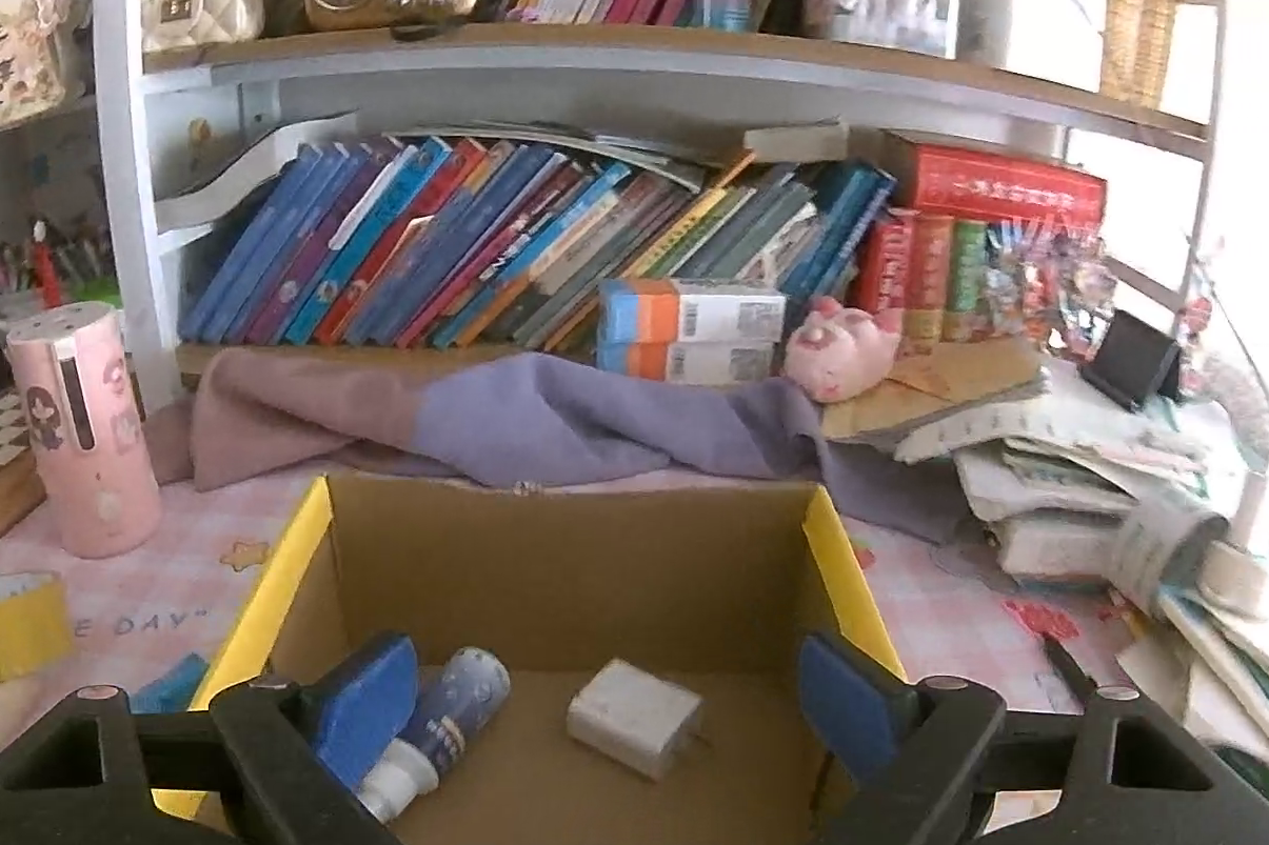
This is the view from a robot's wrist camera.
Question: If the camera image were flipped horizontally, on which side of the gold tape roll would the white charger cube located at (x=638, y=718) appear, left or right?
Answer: Left.

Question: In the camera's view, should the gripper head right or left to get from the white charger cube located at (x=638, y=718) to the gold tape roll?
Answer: Left.

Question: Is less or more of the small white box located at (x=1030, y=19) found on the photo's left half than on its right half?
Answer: Less.

